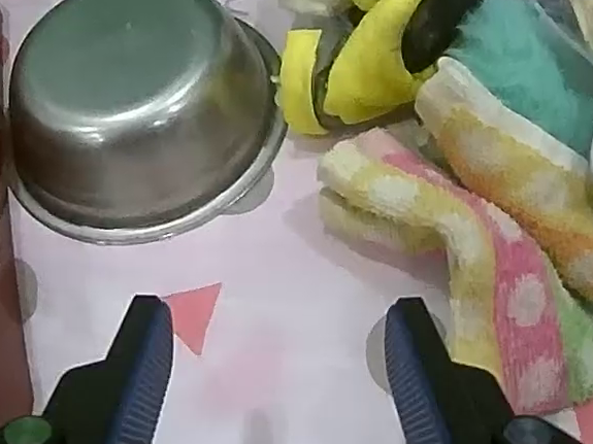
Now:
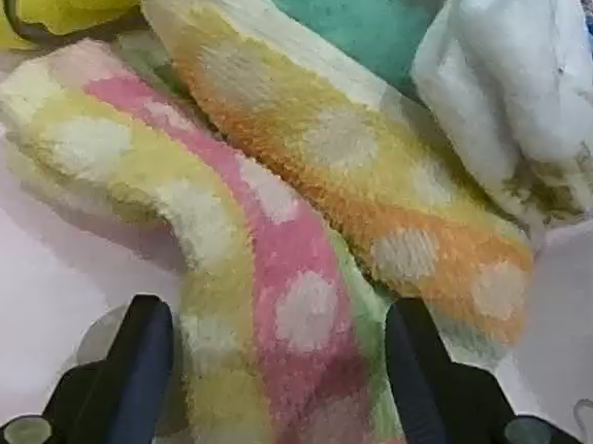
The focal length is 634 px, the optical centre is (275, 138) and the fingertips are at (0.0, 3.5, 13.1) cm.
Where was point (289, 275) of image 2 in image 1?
[516, 276]
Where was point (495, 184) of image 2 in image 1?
out of view
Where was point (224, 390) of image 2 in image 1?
[476, 353]
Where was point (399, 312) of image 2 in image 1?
[583, 308]
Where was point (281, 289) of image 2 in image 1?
[511, 286]
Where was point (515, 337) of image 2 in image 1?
out of view
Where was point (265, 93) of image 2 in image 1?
[499, 160]
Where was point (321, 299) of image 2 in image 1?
[536, 293]
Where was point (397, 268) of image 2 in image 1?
[584, 277]
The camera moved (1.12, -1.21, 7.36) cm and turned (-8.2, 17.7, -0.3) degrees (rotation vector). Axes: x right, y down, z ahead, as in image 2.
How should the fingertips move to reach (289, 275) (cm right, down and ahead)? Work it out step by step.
In image 1: (516, 276)
Lens distortion: too large to triangulate
Estimated depth ≈ 12.2 cm
Right of the camera = (x - centre x) × depth / focal length = (289 - 275) × 12.2 / 634 = 0.3 cm
Down from the camera = (y - centre y) × depth / focal length = (275 - 138) × 12.2 / 634 = 2.6 cm
Offset = (right, down, depth) - fingertips = (0.3, 2.6, 12.2) - (0.0, 3.5, 13.1) = (0.3, -0.9, -0.9) cm
If I closed now, would that point be between the fingertips? maybe
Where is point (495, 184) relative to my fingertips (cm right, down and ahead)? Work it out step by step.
In image 1: out of view, so can't triangulate
Estimated depth ≈ 13.6 cm
Right of the camera ≈ 4.9 cm
Down from the camera ≈ 1.0 cm
Offset = (right, down, depth) - fingertips = (4.9, 1.0, 13.6) - (0.0, 3.5, 13.1) = (4.9, -2.5, 0.5) cm
If I closed now, would that point be between the fingertips? no
